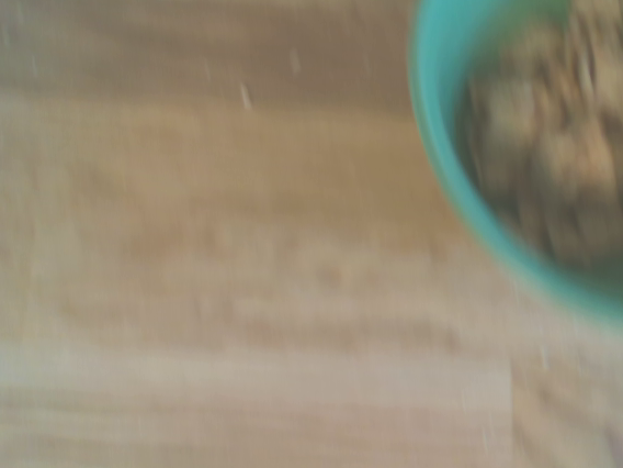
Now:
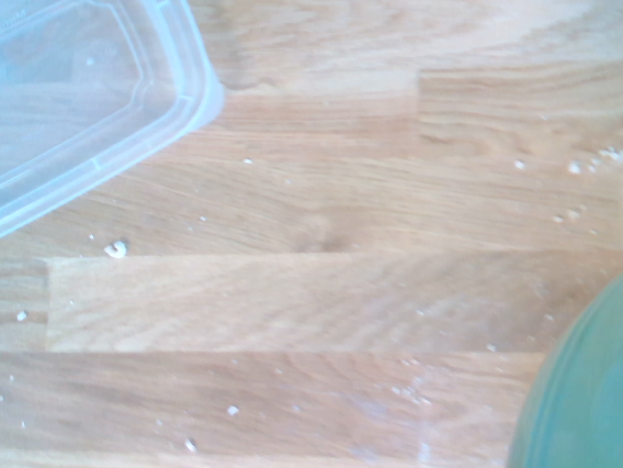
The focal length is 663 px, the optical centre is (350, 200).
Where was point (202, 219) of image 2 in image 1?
out of view
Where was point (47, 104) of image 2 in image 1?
out of view
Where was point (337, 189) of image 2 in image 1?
out of view
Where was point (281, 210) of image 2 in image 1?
out of view
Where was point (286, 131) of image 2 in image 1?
out of view
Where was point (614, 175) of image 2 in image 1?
out of view
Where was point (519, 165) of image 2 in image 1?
out of view
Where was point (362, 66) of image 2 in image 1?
out of view
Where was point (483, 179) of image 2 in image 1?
out of view
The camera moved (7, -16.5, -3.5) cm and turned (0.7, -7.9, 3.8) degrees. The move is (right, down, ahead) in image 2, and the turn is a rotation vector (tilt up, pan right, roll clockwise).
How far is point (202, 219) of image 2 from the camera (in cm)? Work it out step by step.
Match in image 1: out of view, so can't triangulate
Estimated depth: about 33.9 cm
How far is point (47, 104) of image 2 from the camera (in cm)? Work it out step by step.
Match in image 1: out of view, so can't triangulate
Estimated depth: about 36.0 cm
